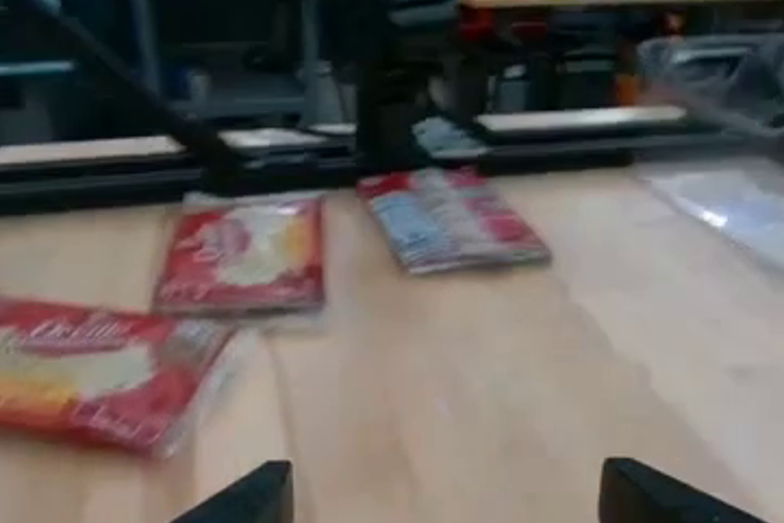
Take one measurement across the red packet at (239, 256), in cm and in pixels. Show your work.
Physical size ≈ 10.0 cm
Opposite edges: (166, 259), (322, 253)
Apparent size = √((322 − 166)² + (259 − 253)²) = 156 px
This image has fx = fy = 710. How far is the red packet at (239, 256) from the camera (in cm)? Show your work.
Depth = focal length × physical size / apparent size = 710 × 10.0 / 156 = 45.5 cm
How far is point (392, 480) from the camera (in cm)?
30.4
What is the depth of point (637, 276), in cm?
45.9
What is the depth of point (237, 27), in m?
2.622
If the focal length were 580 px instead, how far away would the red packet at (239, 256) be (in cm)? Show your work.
Depth = focal length × physical size / apparent size = 580 × 10.0 / 156 = 37.2 cm
